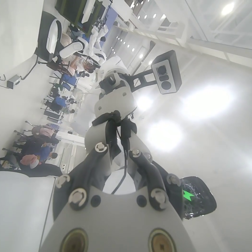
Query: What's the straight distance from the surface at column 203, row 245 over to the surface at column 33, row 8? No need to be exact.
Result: ~5.3 meters
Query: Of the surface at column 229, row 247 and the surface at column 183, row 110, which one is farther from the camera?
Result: The surface at column 183, row 110
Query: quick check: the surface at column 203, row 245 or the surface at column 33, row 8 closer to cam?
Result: The surface at column 33, row 8
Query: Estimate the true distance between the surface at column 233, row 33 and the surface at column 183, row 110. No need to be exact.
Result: ~3.0 meters
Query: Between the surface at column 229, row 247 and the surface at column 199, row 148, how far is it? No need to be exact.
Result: ~2.6 meters
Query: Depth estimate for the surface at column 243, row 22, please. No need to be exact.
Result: ~3.8 meters
